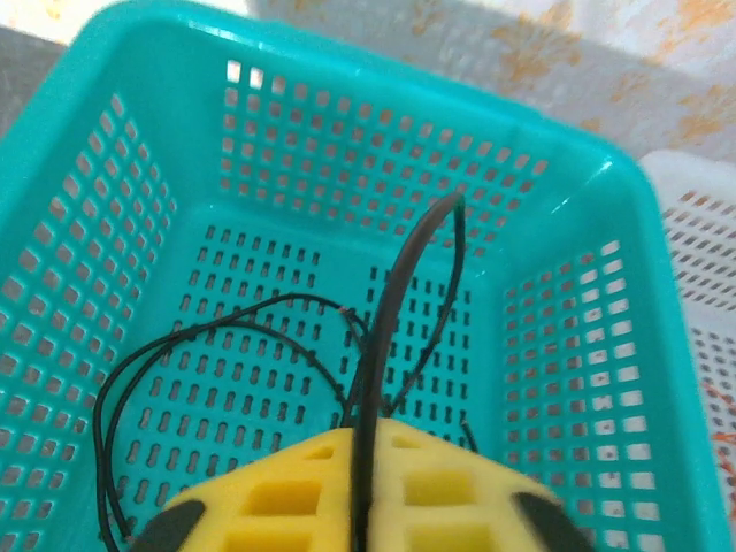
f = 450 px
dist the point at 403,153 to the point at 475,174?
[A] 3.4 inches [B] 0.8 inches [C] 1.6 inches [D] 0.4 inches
[C] 1.6 inches
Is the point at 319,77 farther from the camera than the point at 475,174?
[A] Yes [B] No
[B] No
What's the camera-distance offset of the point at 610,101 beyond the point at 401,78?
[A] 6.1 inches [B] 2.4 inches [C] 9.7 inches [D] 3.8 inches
[D] 3.8 inches
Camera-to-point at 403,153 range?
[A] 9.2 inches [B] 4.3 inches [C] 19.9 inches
[A] 9.2 inches
